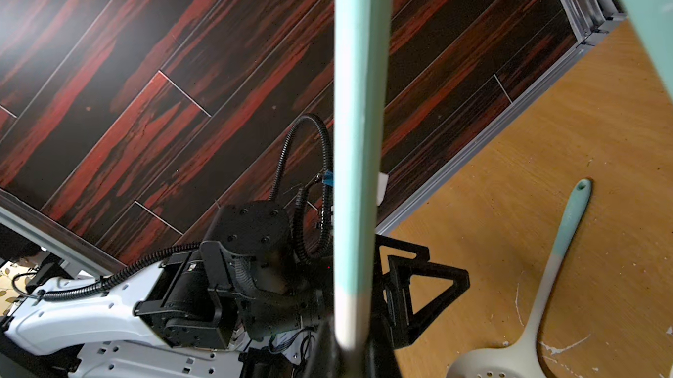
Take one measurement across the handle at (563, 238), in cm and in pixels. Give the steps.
Physical size ≈ 21.2 cm
Opposite edges: (525, 343), (586, 178)
Apparent size = √((586 − 525)² + (343 − 178)²) = 176 px
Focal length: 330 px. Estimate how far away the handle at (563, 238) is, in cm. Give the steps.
Distance from the camera = focal length × physical size ÷ apparent size = 330 × 21.2 ÷ 176 = 39.8 cm
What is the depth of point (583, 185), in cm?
43.4
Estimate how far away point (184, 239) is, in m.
0.707
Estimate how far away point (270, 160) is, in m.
0.669
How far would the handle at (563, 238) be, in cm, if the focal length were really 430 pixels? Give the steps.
Distance from the camera = focal length × physical size ÷ apparent size = 430 × 21.2 ÷ 176 = 51.8 cm
